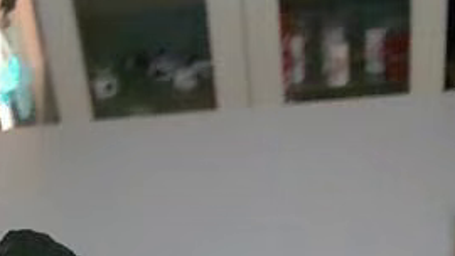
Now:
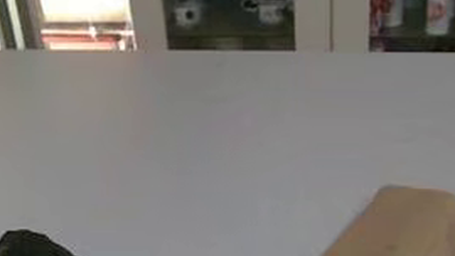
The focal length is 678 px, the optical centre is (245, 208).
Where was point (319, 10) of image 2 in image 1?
[236, 74]
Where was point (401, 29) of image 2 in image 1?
[304, 84]
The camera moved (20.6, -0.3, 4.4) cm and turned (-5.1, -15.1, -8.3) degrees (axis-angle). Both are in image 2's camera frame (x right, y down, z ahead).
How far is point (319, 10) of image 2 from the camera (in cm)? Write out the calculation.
Match in image 1: (236, 74)
Lens distortion: small
With the camera's turn undone = (236, 74) rotated by (5.1, 15.1, 8.3) degrees = (445, 17)
Disparity in x = 445 − 319 = 126 px
Pixels from centre = 445 − 245 = 200 px
Depth = (focal length × move right − pixels from centre × move ahead) / disparity = (678 × 20.6 − 200 × 4.4) / 126 = (13966.8 − 880) / 126 = 13086.8 / 126 = 103.9 cm
